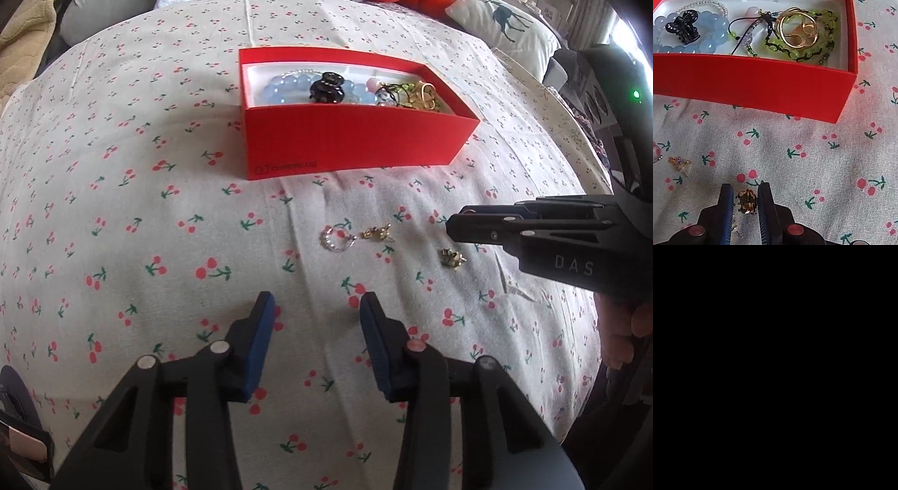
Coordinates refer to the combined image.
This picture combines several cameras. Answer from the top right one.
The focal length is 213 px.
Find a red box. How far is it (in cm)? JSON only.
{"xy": [745, 85], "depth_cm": 12.6}
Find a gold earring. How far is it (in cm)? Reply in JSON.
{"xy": [678, 162], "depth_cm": 15.0}
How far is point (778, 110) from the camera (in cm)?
14.3
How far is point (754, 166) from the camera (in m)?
0.14
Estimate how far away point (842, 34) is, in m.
0.12
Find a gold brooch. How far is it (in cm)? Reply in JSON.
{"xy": [746, 201], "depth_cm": 12.5}
